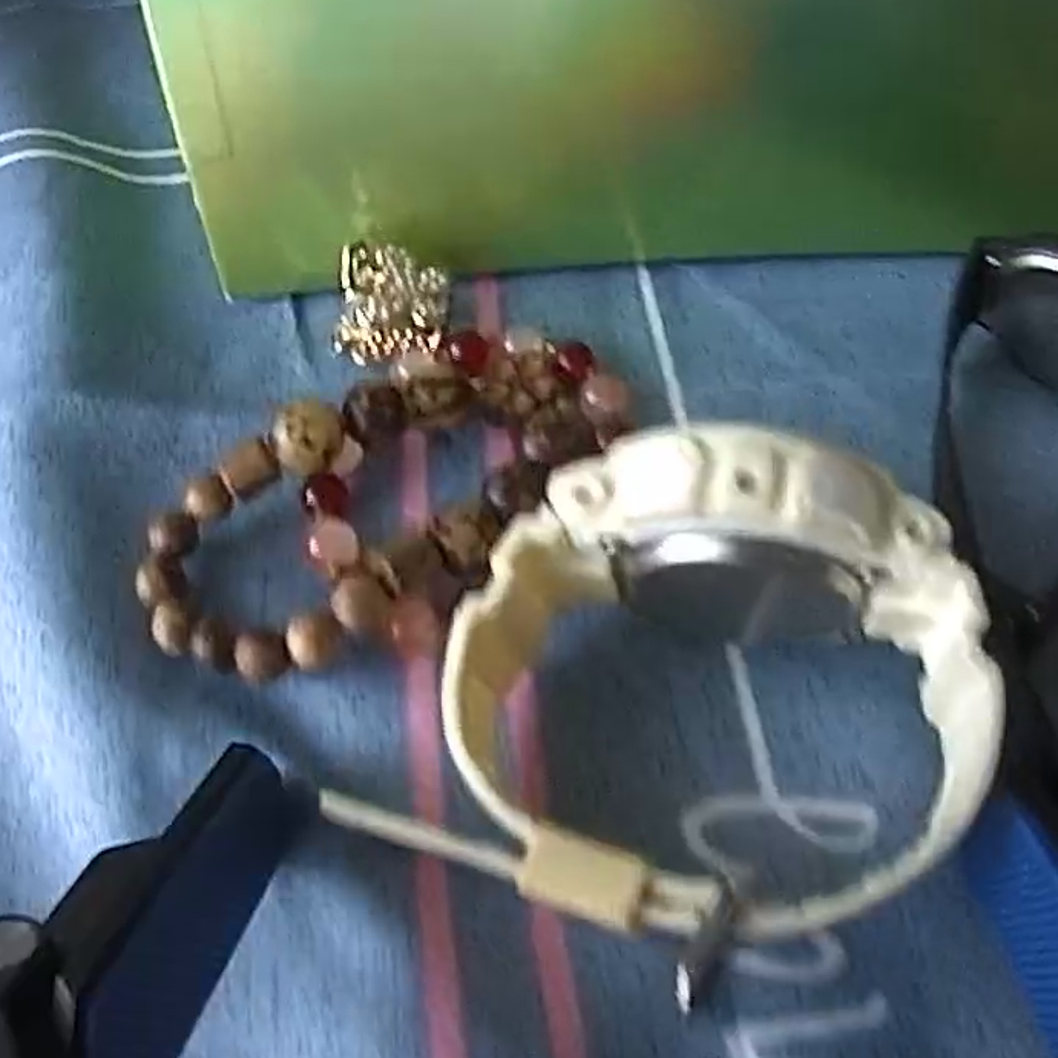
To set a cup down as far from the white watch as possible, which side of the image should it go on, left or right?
Left.
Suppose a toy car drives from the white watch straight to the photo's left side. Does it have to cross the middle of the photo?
Yes.
